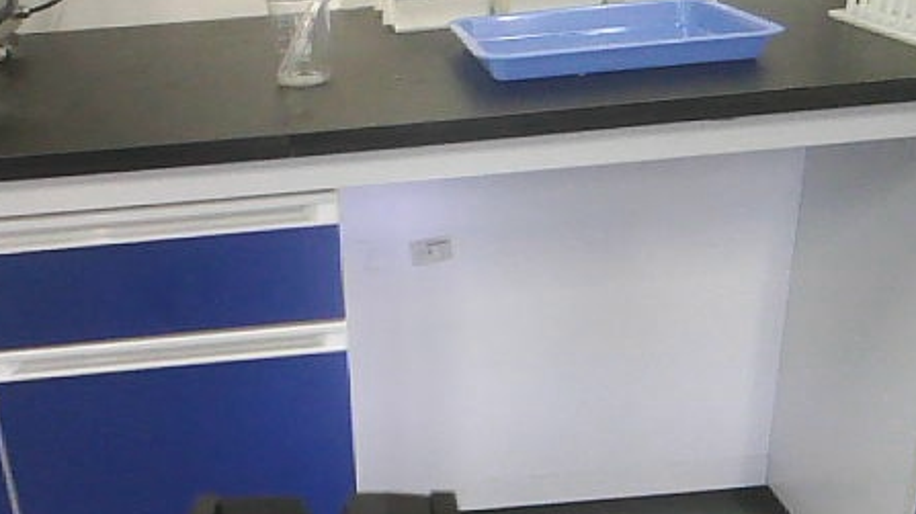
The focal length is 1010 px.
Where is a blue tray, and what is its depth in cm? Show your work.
Position in the image: (726, 35)
Edges: (470, 50), (776, 22)
Size in the image = √((776 - 470)² + (50 - 22)²) = 307 px
Real size ≈ 32.3 cm
Depth = focal length · real size / size in the image = 1010 · 32.3 / 307 = 106.3 cm
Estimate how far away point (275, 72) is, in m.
1.213
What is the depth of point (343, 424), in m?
1.131
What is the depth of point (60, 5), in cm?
160.4
